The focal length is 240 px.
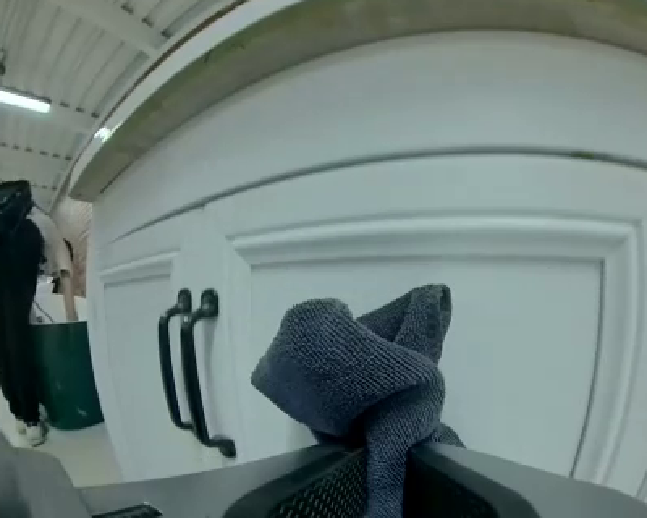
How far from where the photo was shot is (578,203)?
0.074 metres

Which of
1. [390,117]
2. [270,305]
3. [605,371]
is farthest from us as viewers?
[270,305]

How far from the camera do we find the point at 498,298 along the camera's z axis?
88mm

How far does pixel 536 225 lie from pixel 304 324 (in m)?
0.106

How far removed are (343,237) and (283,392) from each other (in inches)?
3.11

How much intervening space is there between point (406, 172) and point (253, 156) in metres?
0.107

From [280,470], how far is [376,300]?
0.084 m

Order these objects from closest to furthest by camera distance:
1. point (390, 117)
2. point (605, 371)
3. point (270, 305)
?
point (605, 371)
point (390, 117)
point (270, 305)

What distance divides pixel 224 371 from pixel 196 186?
0.470ft

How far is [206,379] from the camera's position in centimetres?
17.0

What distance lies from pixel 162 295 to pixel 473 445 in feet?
0.871

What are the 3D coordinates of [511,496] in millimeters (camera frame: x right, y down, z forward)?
(45, 60, 31)

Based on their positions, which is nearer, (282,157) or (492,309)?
(492,309)

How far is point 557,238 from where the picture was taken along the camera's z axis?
77mm

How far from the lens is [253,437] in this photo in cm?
14.6

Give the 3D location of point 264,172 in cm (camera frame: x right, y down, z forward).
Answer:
(-3.9, -5.6, 16.3)

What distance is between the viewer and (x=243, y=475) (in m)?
0.058

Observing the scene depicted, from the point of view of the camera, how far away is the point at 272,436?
0.457ft

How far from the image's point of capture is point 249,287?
0.521 ft

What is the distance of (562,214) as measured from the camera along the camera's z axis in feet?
0.253

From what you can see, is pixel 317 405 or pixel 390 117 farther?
pixel 390 117

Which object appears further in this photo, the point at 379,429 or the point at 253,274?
the point at 253,274

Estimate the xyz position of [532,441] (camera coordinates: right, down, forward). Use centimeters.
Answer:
(9.6, 8.4, 6.6)
